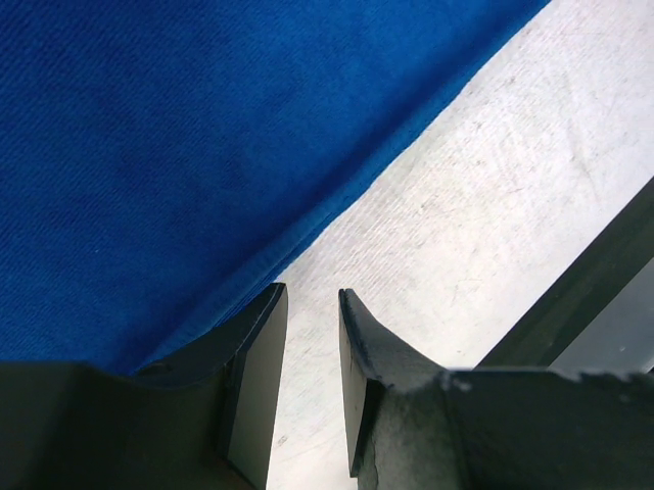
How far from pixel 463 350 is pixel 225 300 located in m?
0.21

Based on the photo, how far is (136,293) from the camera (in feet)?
0.47

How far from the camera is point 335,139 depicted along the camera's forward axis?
152 mm

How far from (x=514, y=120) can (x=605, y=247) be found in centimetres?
20.3

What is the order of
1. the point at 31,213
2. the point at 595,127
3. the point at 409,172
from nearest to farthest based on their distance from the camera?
1. the point at 31,213
2. the point at 409,172
3. the point at 595,127

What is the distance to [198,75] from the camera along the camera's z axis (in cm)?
11.8

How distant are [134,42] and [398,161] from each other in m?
0.11

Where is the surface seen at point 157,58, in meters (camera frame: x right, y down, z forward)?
(-0.047, -0.053, 0.111)

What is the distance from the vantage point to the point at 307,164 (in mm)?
151

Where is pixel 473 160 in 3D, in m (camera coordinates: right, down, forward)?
(0.074, -0.044, 0.200)

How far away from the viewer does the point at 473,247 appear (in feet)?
0.78

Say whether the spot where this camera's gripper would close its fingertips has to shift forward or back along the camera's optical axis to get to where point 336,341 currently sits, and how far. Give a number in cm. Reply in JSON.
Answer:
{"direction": "forward", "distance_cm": 7.2}

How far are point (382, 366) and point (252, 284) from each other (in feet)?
0.32

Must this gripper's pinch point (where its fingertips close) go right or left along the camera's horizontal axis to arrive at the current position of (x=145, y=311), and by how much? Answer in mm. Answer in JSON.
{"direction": "left", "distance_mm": 62}

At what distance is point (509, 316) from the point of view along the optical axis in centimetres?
31.1

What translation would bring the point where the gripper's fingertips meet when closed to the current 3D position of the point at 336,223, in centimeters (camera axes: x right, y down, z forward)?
(1.0, -2.9, 2.8)

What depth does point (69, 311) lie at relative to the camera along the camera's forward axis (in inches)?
5.34

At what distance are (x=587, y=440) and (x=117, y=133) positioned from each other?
5.00 inches

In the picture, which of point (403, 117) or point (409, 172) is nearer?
point (403, 117)

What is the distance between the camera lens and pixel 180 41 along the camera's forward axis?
111mm

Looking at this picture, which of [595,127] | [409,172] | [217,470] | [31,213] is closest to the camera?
[217,470]

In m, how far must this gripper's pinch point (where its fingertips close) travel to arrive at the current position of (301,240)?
0.03

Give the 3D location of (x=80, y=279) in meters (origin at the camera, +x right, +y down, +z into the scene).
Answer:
(-0.081, 0.010, 0.132)

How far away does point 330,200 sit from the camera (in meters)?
0.17

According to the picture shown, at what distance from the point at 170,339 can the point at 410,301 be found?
0.14 metres

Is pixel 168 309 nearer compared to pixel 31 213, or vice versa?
pixel 31 213

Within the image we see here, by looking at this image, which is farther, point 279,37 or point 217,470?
point 279,37
